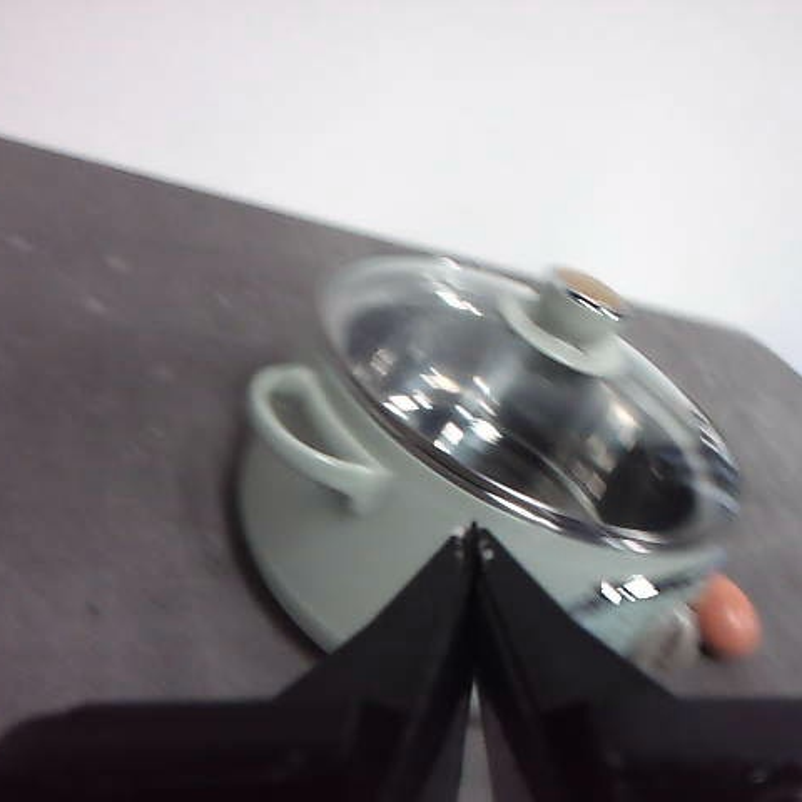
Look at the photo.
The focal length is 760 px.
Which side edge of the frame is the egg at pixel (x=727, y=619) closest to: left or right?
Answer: right
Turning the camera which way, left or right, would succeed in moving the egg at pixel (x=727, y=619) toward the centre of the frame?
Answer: right
